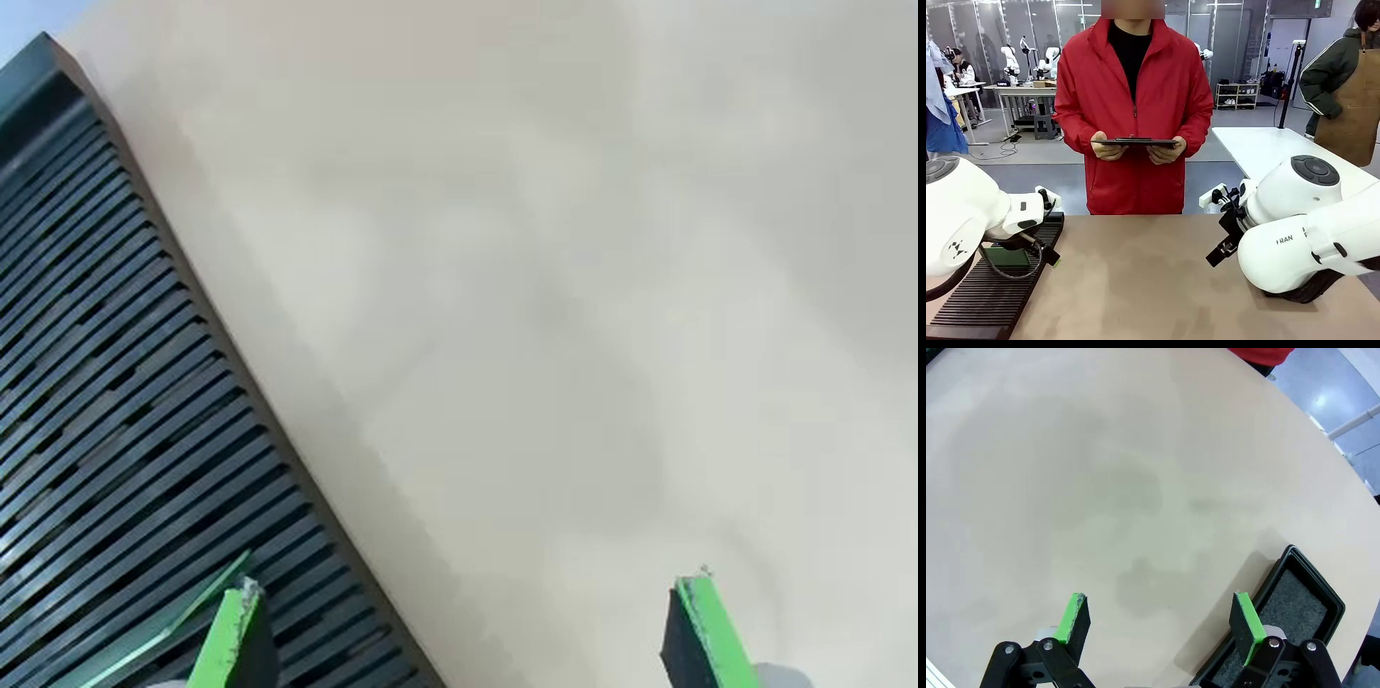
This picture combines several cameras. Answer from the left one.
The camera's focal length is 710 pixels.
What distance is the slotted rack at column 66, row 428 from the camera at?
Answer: The camera sees the slotted rack at column 66, row 428 at a depth of 0.241 m.
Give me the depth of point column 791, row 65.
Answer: Point column 791, row 65 is at a depth of 0.261 m.
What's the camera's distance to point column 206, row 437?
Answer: Point column 206, row 437 is at a depth of 0.234 m.
